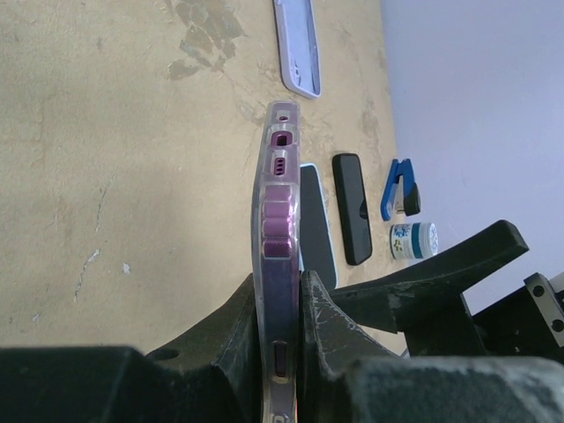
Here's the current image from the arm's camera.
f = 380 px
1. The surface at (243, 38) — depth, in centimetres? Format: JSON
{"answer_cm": 35.7}
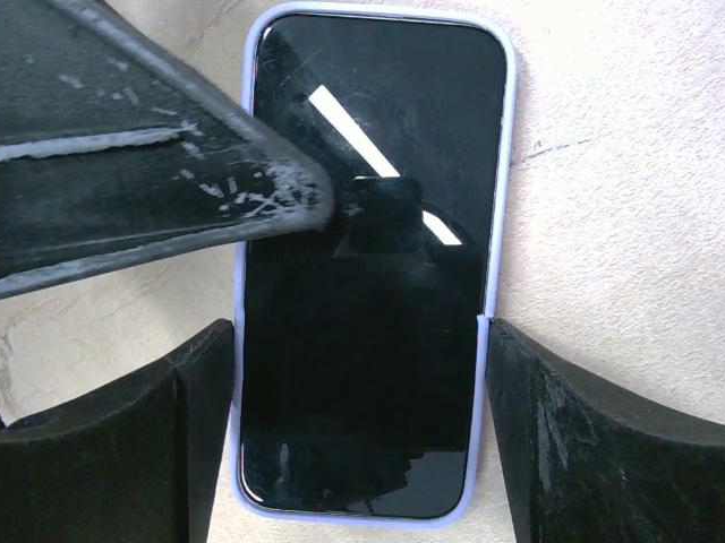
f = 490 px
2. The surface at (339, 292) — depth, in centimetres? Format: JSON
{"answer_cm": 14.1}
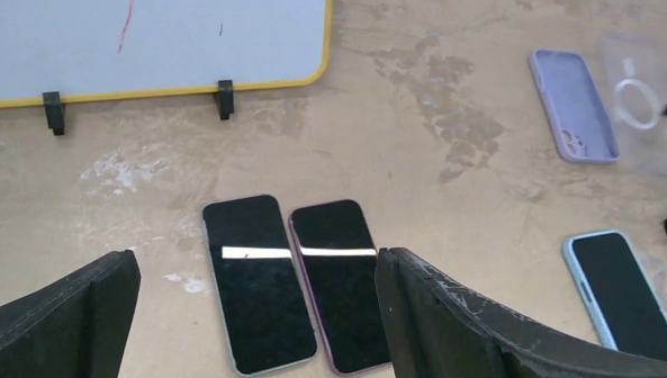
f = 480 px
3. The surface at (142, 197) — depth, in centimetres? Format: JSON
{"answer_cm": 40.6}
